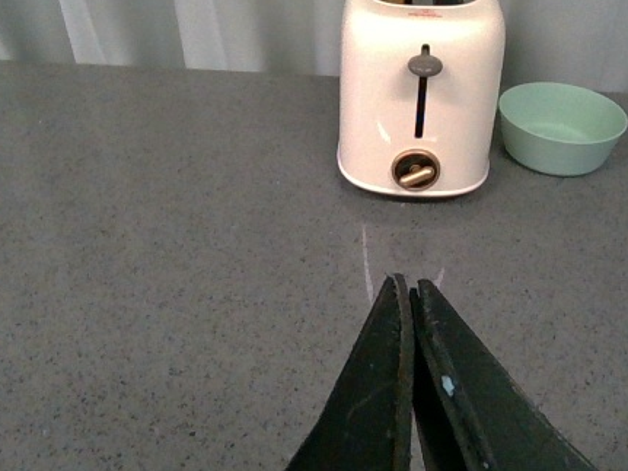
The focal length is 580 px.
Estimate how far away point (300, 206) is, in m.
0.51
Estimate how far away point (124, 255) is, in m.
0.45
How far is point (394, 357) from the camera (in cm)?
7.6
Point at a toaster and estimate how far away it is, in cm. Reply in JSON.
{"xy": [421, 59], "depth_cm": 40.8}
